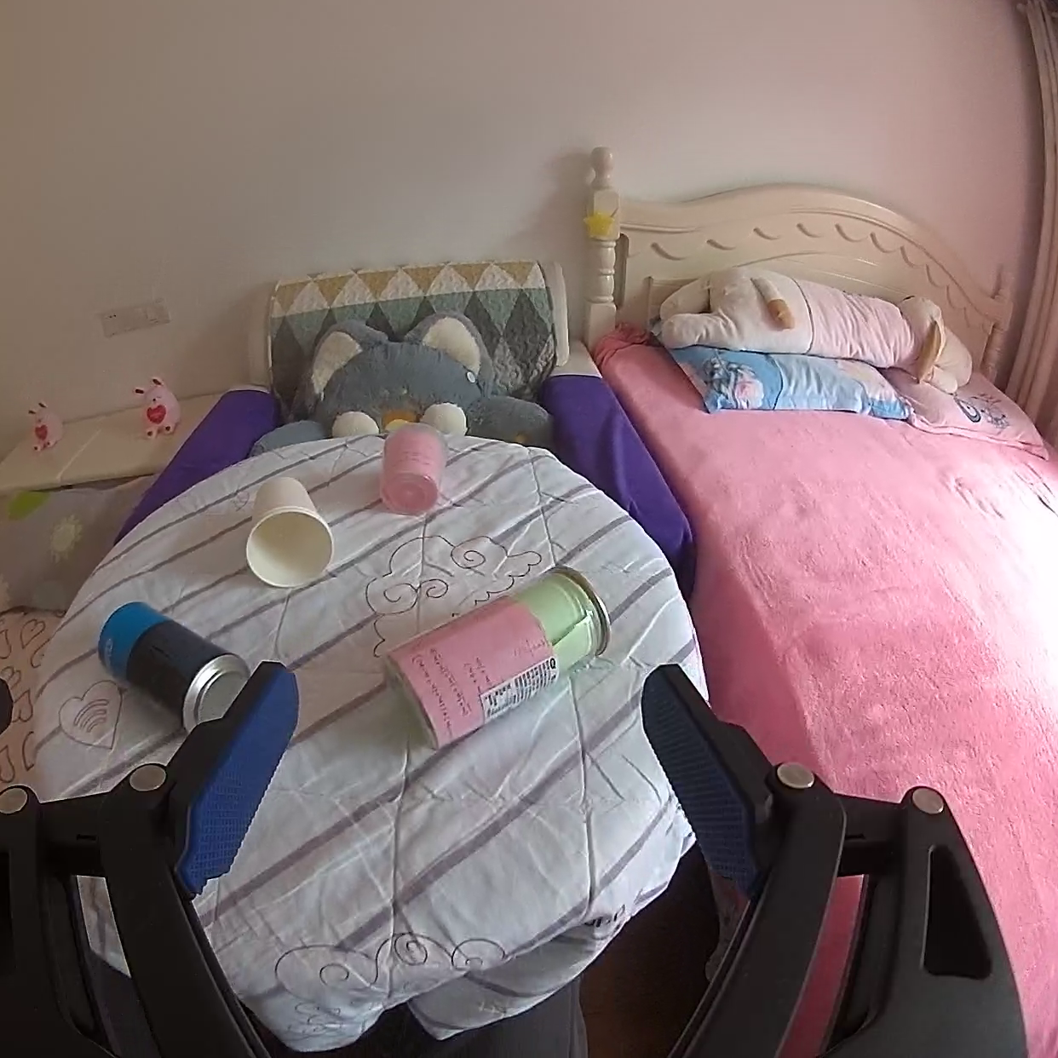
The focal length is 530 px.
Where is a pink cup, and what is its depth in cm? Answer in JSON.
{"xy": [413, 452], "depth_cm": 49.3}
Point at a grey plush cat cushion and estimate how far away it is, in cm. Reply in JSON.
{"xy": [365, 382], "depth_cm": 105.2}
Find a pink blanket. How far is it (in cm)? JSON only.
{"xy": [910, 606], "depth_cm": 54.3}
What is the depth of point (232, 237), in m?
1.156
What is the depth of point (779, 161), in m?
0.984
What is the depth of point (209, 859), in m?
0.066
